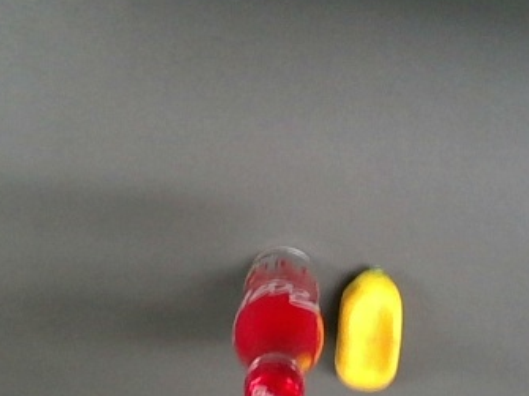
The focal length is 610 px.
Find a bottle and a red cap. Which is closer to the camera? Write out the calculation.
Bottle: at (278, 321), depth ~ 31.8 cm
Red cap: at (275, 385), depth ~ 27.4 cm
Depths: 27.4 < 31.8
Closer to the camera: red cap
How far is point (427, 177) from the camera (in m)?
0.417
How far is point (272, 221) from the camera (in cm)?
42.8
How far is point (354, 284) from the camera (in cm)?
41.4
